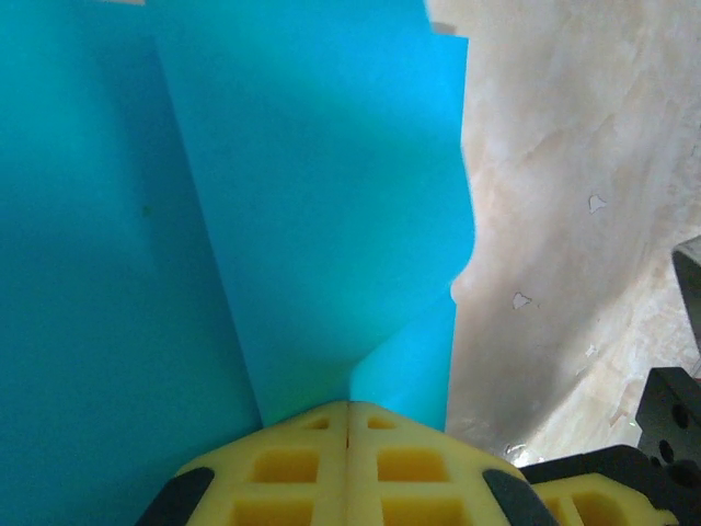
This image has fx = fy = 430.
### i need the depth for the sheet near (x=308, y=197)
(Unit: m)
about 0.071 m

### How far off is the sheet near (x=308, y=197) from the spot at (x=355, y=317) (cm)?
about 2.6 cm

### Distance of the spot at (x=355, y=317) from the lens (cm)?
about 8.5 cm

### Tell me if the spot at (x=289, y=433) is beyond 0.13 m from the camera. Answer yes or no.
no

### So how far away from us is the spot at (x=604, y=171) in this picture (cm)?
about 15.2 cm

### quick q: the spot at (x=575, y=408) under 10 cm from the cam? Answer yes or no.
no

